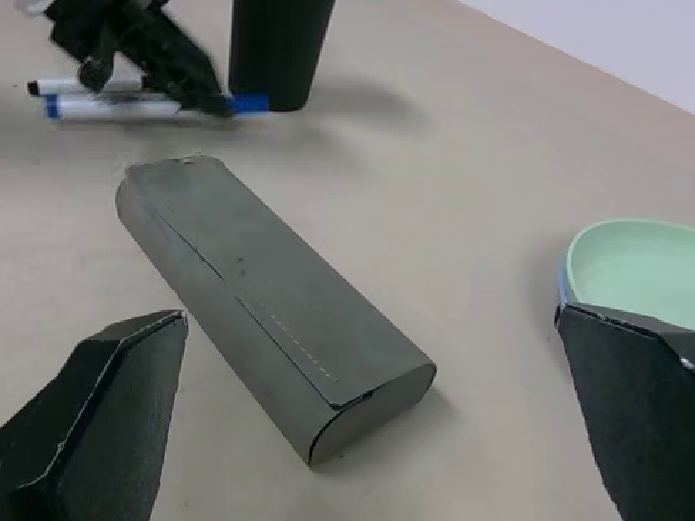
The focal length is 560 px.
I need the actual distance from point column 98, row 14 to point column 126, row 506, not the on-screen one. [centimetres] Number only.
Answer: 27.9
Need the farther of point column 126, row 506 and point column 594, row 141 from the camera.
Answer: point column 594, row 141
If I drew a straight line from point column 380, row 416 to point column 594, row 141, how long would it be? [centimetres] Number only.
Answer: 39.5
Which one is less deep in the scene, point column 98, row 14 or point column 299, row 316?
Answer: point column 299, row 316
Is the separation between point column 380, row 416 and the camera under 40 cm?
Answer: Yes.
